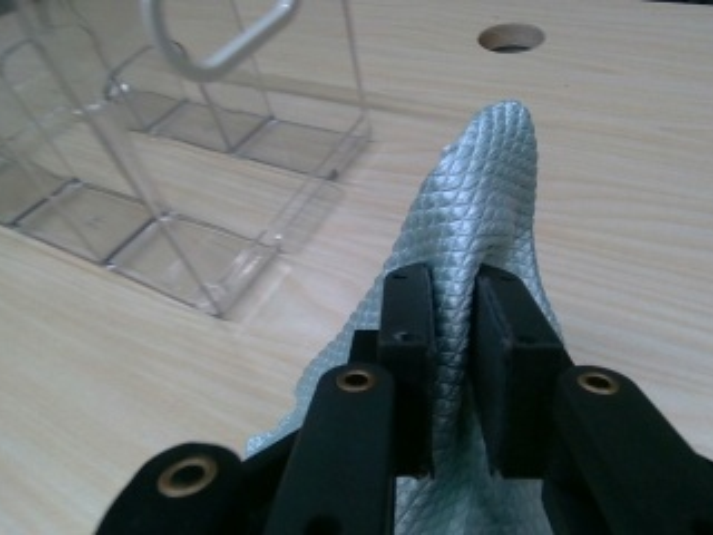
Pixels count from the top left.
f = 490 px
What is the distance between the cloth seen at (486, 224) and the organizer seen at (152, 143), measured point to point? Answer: About 12.1 in.
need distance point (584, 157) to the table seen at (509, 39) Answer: I'd say 6.5 in.
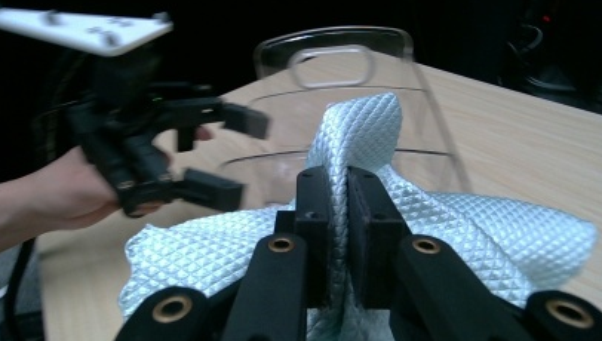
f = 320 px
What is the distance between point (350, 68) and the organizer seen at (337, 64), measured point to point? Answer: About 1.4 in.
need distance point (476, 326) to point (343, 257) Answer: I'd say 1.6 in.
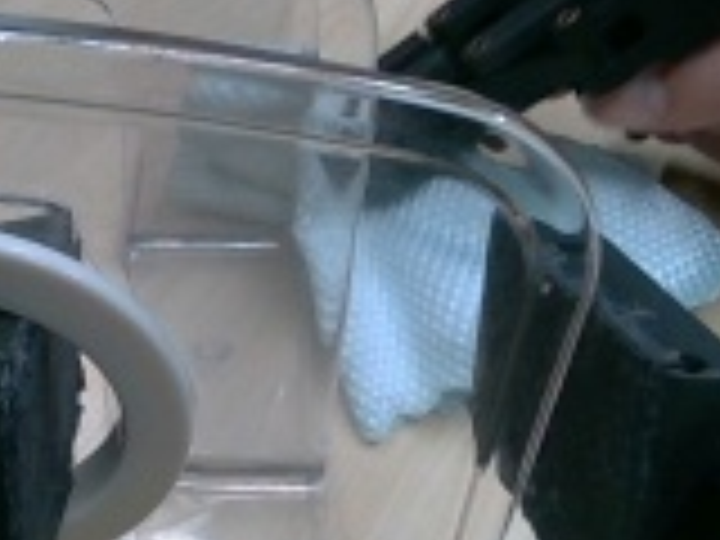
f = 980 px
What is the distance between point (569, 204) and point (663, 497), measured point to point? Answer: About 0.9 in.
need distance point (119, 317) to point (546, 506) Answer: I'd say 1.6 in.
